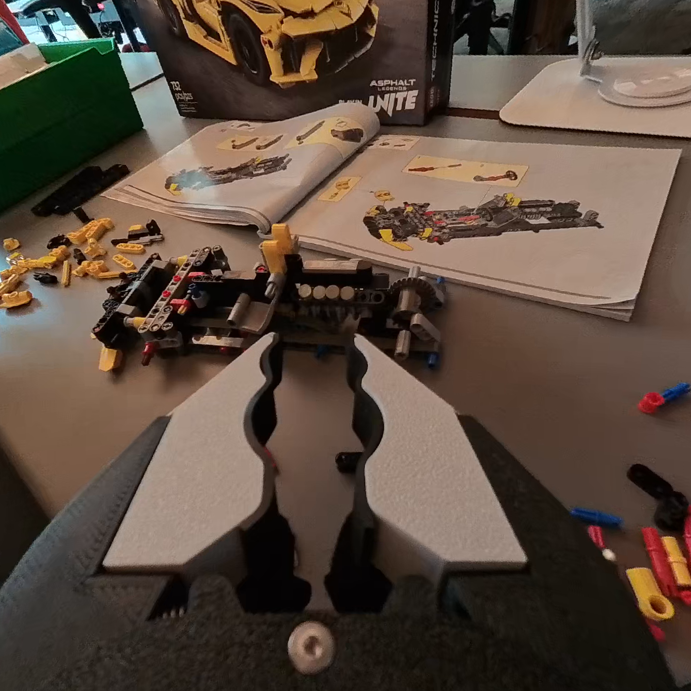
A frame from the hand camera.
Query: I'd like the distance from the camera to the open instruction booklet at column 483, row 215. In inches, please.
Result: 12.3 inches
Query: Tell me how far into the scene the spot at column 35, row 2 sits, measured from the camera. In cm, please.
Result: 123.9 centimetres
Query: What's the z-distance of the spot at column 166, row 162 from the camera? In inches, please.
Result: 19.2 inches
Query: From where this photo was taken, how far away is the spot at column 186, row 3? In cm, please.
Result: 47.6 centimetres
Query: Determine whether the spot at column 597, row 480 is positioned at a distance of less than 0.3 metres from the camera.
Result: yes
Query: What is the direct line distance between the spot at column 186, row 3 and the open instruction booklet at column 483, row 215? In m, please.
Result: 0.445 metres
